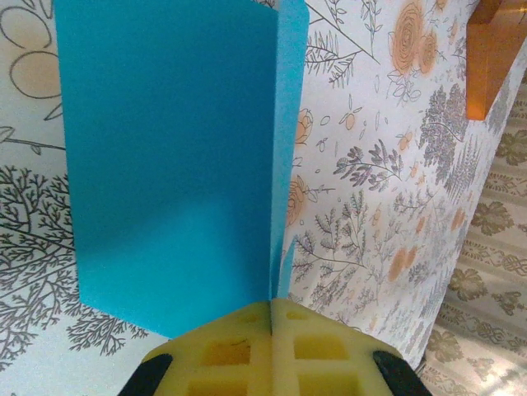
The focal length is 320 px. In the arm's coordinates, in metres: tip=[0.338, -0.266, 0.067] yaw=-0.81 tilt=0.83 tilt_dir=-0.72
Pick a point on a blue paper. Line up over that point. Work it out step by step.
Blue paper: pixel (174, 84)
Where the gripper would land: (177, 255)
Error right in the image ~ -0.010 m
Error up in the image ~ 0.065 m
Image right, in the arm's axes = (cos(yaw), sin(yaw)) = (cos(-0.81), sin(-0.81)) = (0.689, -0.724)
Image up, in the arm's axes = (-sin(yaw), cos(yaw)) = (0.724, 0.689)
Move = error right * image right + error up * image up = -0.010 * (0.689, -0.724) + 0.065 * (0.724, 0.689) = (0.040, 0.052) m
Goal = tip + move = (0.338, -0.266) + (0.040, 0.052) = (0.378, -0.214) m
Distance to move = sqrt(0.040**2 + 0.052**2) = 0.066 m
Already lined up (within 0.02 m)? 0.066 >= 0.02, so no
